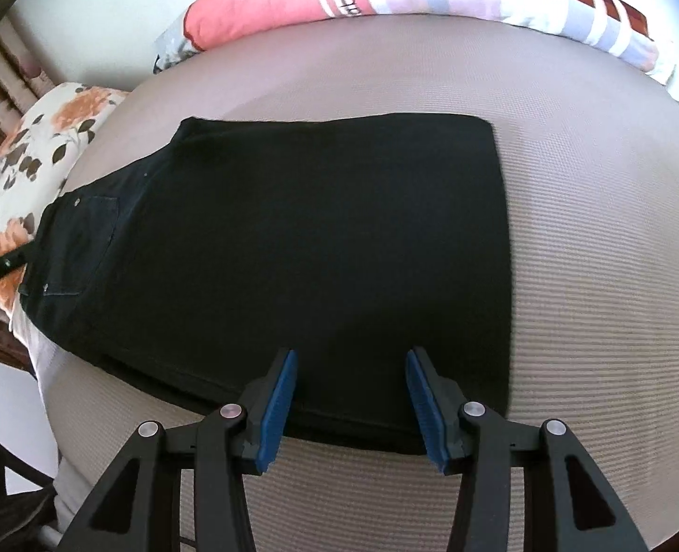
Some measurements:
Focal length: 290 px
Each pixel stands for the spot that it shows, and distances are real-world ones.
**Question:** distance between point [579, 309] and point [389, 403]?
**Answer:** About 4.5 inches

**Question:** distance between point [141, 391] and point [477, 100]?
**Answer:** About 13.2 inches

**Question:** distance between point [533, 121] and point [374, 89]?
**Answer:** About 5.5 inches

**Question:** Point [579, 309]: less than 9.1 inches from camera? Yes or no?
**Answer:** Yes

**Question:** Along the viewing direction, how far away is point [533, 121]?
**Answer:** About 6.7 inches

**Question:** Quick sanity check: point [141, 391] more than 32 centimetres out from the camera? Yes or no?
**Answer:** No

